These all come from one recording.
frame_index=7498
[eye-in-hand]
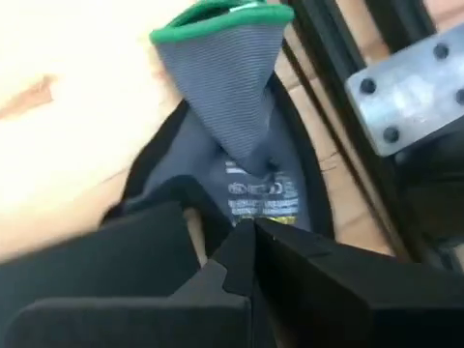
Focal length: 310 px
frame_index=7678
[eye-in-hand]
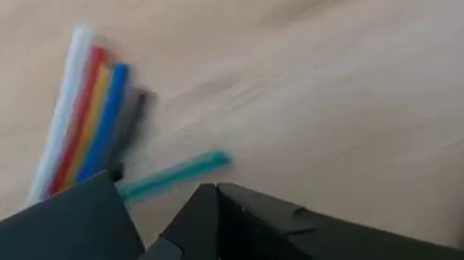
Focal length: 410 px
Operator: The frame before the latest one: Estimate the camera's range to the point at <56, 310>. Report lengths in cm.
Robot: 3.4
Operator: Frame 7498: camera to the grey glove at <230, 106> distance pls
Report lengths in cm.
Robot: 16.5
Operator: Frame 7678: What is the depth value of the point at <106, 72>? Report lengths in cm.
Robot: 14.8
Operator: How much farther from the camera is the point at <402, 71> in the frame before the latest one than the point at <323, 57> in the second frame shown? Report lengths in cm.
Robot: 5.4
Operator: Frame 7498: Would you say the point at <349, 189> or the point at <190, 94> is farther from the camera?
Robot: point at <349, 189>
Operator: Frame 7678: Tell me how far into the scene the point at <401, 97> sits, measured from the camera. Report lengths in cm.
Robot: 12.6
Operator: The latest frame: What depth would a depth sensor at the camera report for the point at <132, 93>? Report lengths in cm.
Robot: 14.8
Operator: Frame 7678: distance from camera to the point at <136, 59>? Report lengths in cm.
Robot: 14.6
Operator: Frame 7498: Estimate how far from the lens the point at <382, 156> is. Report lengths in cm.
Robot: 18.1
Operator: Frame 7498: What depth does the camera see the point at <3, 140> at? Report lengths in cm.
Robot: 16.4
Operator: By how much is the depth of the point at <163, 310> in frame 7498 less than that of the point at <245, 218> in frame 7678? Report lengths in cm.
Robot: 4.6
